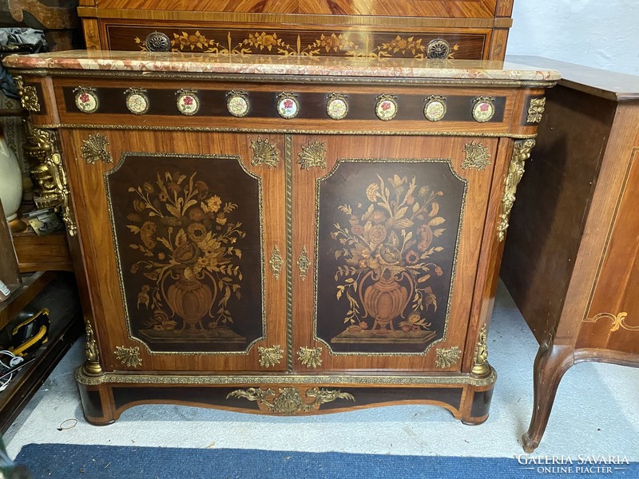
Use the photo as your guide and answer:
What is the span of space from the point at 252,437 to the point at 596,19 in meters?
1.82

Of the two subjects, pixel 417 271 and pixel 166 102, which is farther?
pixel 417 271

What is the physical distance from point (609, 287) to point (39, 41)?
1654 mm

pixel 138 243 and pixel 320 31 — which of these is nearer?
pixel 138 243

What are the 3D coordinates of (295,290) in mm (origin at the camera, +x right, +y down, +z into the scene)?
(-61, 129, 1214)

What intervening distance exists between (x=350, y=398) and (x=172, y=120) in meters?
0.86

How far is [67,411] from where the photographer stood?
141cm

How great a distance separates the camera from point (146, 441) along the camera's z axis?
132 cm

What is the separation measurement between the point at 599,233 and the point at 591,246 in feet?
0.11

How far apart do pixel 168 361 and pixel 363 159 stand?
2.43 feet

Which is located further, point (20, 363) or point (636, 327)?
point (20, 363)

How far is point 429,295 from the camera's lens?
1225 millimetres

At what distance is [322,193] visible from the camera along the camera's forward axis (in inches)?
43.8

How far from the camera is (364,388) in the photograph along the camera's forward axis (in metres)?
1.33

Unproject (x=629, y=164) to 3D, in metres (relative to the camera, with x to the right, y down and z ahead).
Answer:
(0.64, -0.16, 1.00)

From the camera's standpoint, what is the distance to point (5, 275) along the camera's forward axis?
1338mm

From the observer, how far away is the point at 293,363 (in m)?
1.30

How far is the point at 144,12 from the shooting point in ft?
4.34

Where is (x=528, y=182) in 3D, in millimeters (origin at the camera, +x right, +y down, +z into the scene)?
(609, -167, 1408)

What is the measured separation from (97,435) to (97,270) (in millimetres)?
495

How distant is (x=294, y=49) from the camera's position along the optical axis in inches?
54.5
